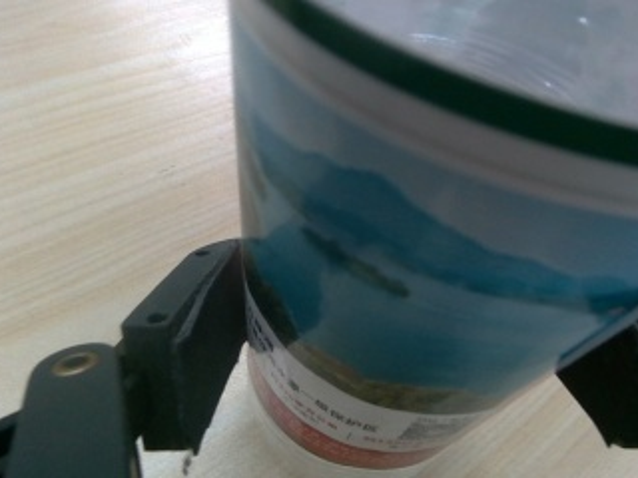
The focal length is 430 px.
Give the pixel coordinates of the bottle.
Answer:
(441,249)

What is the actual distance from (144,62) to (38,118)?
0.056 meters

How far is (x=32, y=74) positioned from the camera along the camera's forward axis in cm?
21.4

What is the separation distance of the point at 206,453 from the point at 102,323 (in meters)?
0.057

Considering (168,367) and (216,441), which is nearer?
(168,367)

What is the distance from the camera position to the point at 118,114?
0.665ft

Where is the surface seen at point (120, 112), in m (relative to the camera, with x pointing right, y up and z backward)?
(-0.091, 0.058, -0.204)

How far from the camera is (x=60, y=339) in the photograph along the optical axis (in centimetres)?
14.8

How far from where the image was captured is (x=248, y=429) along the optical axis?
0.447 feet

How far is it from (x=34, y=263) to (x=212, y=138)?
0.085 m

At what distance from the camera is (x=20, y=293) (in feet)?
0.511

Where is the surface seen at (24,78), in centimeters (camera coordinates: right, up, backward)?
(-13.9, 7.6, -21.2)

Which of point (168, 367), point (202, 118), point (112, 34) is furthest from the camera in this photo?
point (112, 34)

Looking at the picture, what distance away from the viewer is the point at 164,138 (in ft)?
0.645

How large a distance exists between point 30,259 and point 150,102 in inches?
3.49

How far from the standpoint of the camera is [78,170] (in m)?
0.185

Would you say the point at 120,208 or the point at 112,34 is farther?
the point at 112,34

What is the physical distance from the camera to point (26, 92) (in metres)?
0.207
